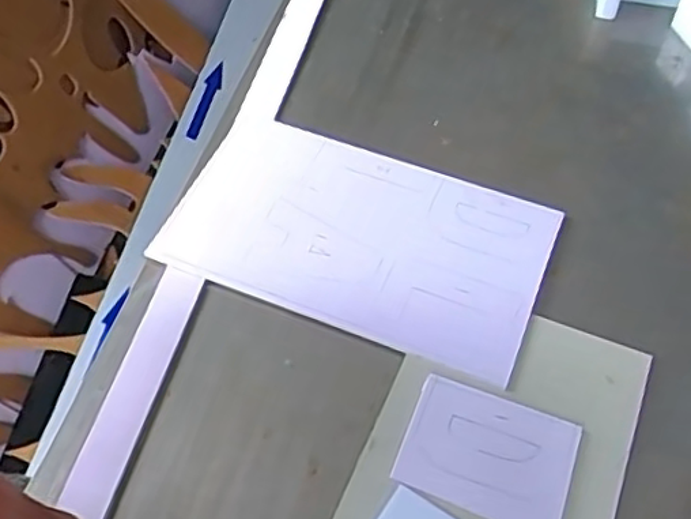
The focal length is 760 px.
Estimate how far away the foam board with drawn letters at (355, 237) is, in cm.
50.9
